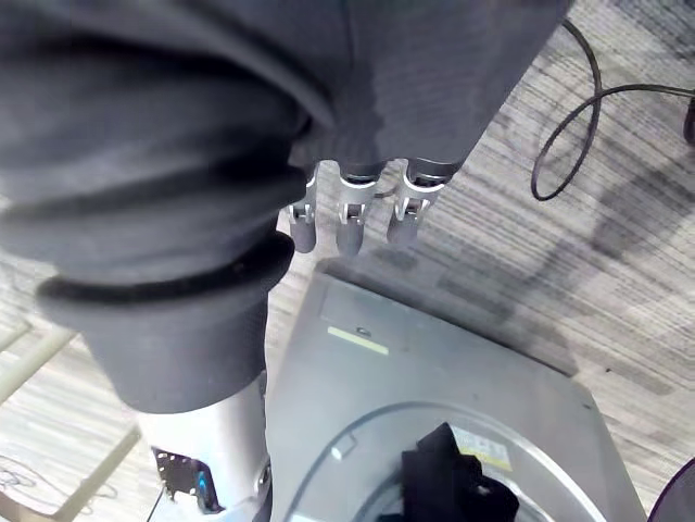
Is the spot at [446, 261] less than 300 millimeters out from the lens? (yes/no) no
Guess how far the spot at [578, 425] is from the lens. In mm, please. 549
How far is the spot at [373, 363] from where the picture was taken in mm? 471
Pick the nearer of the spot at [238, 378] and the spot at [642, 290]. spot at [238, 378]
Tell me how far into the scene the spot at [571, 460] sits, measured from the camera. In mm, please. 484
